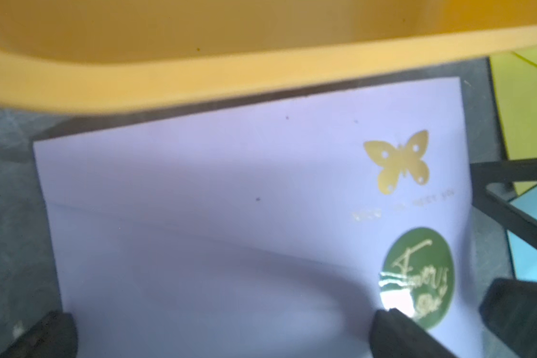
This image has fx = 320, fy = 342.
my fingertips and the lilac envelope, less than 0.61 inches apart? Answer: No.
